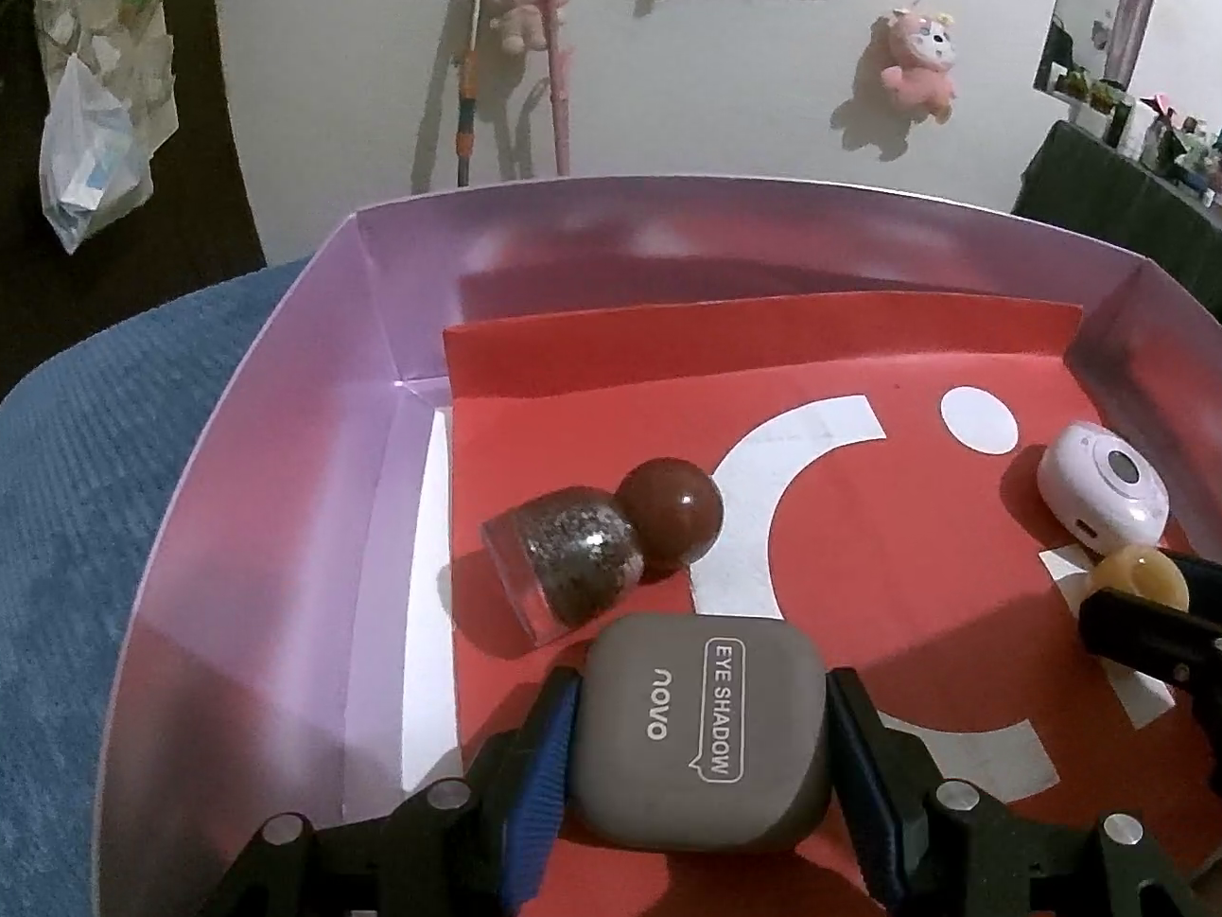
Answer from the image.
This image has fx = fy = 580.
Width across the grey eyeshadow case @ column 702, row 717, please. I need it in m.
0.05

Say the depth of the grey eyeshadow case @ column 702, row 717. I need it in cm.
10

